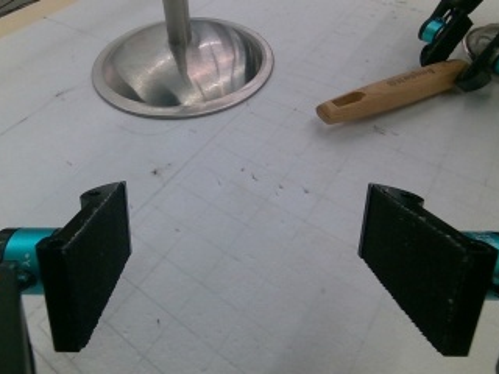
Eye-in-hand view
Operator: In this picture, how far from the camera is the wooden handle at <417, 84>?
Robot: 0.221 meters
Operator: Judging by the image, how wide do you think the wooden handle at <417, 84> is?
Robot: 0.020 meters
